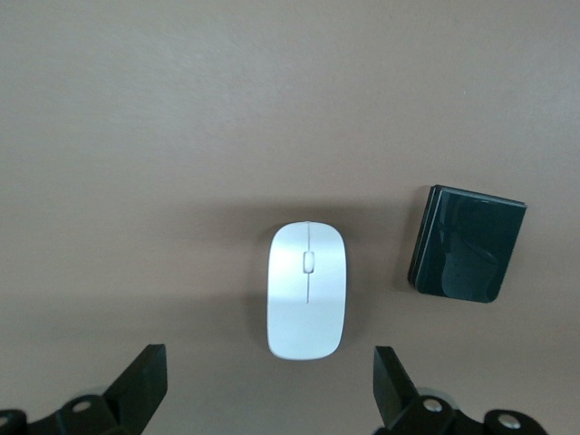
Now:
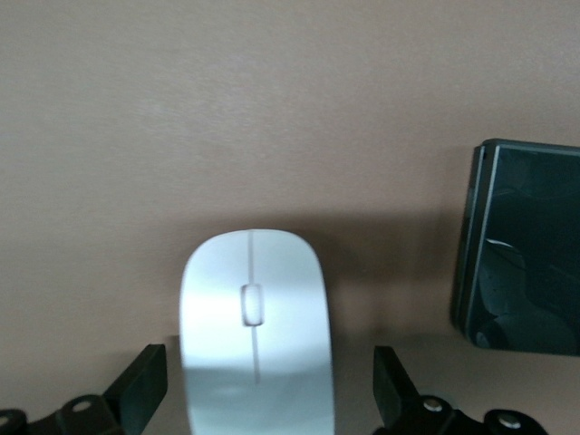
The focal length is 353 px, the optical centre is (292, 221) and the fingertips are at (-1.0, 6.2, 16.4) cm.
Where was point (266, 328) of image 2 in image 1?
[314, 274]
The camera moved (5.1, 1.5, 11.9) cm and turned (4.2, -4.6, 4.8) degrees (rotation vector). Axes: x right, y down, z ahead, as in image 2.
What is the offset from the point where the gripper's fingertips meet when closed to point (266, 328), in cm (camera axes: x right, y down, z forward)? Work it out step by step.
Same point in image 1: (314, 274)
Lens distortion: small
Corrected for the turn = (314, 274) rotated by (-4.2, 4.6, -4.8) degrees = (349, 298)
Disparity in x = 349 - 266 = 83 px
Pixels from centre = 349 - 292 = 57 px
Depth = (focal length · move right - pixels from centre · move ahead) / disparity = (353 · 5.1 - 57 · 11.9) / 83 = (1800.3 - 678.3) / 83 = 1122 / 83 = 13.5 cm
Right of the camera = (x - centre x) · depth / focal length = (266 - 292) · 13.5 / 353 = -1.0 cm
Down from the camera = (y - centre y) · depth / focal length = (328 - 221) · 13.5 / 353 = 4.1 cm
Offset = (right, down, depth) - fingertips = (-1.0, 4.1, 13.5) - (-1.0, 6.2, 16.4) = (0.0, -2.1, -2.9) cm
Between the fingers? no
